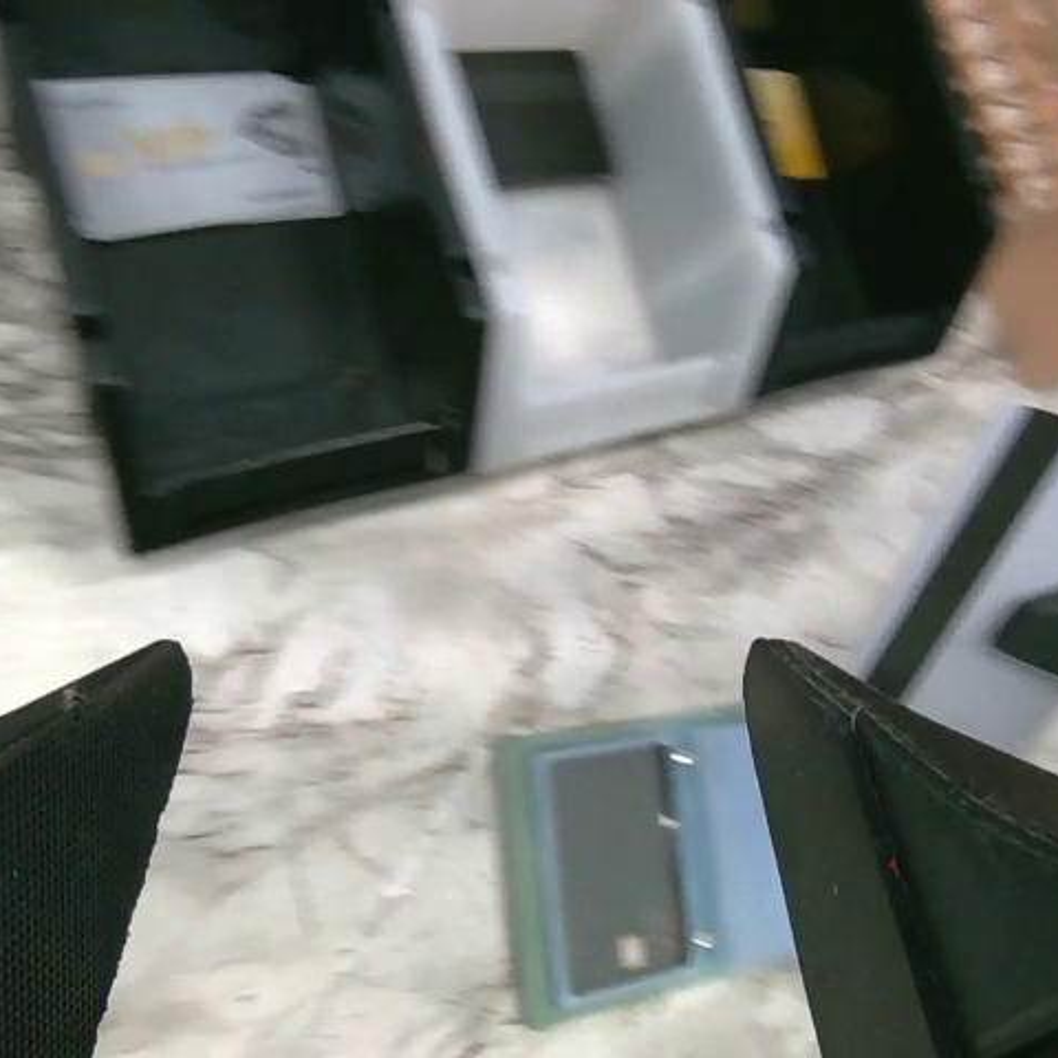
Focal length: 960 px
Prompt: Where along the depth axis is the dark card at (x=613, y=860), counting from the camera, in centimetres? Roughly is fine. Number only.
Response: 36

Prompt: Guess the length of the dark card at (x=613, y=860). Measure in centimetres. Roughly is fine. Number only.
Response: 9

